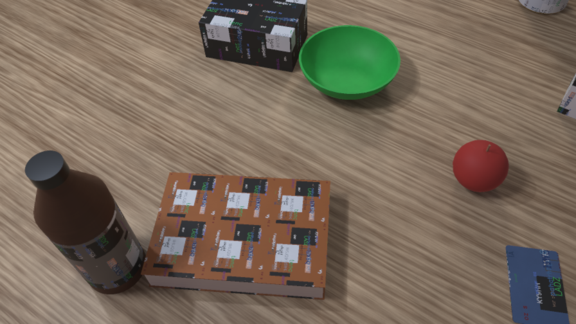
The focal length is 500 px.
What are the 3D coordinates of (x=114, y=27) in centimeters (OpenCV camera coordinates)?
(-27.6, -21.4, 79.6)

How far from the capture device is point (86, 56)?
0.756 metres

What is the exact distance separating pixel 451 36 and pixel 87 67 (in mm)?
546

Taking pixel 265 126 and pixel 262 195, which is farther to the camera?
pixel 265 126

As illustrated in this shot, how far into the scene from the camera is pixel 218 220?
542mm

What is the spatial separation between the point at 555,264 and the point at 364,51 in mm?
371

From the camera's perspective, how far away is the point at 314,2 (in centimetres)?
81.6

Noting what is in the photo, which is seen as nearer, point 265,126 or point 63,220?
point 63,220

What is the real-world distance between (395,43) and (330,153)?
231 mm

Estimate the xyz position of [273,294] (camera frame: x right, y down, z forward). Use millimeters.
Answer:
(-15, 137, 522)

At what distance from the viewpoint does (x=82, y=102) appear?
69.9 centimetres

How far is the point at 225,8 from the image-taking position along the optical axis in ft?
2.330

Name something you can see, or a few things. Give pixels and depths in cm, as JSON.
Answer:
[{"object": "book", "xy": [241, 236], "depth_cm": 52.9}, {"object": "bottle", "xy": [85, 224], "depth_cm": 42.7}, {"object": "box", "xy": [255, 31], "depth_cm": 67.9}, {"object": "bowl", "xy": [349, 62], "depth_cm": 72.3}]

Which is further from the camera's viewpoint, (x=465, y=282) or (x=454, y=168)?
(x=454, y=168)

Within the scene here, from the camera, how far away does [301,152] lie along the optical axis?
2.078 ft

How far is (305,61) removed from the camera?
2.278 ft

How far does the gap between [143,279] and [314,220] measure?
195 millimetres

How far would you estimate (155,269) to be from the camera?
510 mm
